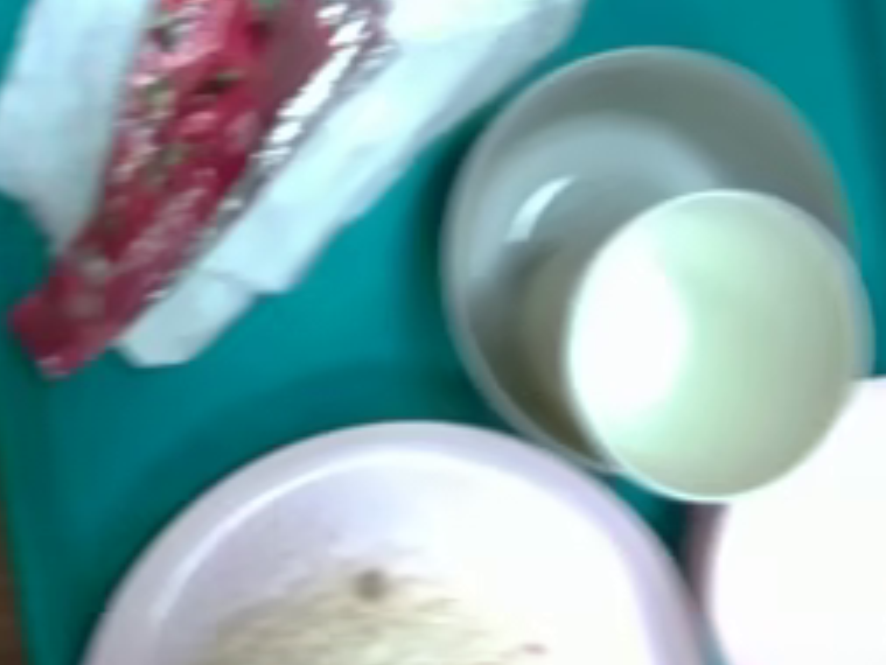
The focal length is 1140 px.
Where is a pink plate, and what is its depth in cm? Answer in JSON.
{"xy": [856, 568], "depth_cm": 36.9}
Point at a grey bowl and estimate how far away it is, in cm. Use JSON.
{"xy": [646, 127], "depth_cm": 35.4}
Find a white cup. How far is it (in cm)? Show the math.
Location: (695, 320)
Edges: (645, 215), (773, 480)
Apparent size = √((773 - 645)² + (480 - 215)²) = 294 px
Physical size ≈ 7.5 cm
Distance = focal length · physical size / apparent size = 1140 · 7.5 / 294 = 29.1 cm
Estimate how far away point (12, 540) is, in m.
0.32
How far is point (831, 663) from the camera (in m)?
0.37
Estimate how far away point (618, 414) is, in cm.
28.5
